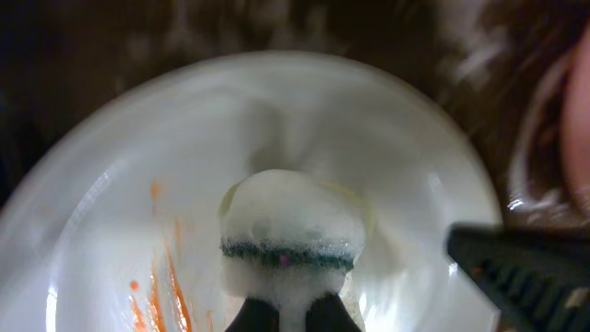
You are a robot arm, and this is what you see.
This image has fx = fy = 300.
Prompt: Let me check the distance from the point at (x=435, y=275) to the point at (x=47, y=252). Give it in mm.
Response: Straight line: 166 mm.

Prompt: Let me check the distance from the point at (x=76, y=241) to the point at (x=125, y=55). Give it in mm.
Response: Straight line: 68 mm.

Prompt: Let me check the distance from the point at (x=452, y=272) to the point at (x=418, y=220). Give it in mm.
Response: Straight line: 38 mm.

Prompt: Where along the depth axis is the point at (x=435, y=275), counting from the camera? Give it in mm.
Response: Close to 150 mm.

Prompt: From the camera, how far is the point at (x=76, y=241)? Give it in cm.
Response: The depth is 10.5 cm.

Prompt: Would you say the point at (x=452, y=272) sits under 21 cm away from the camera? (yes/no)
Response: Yes

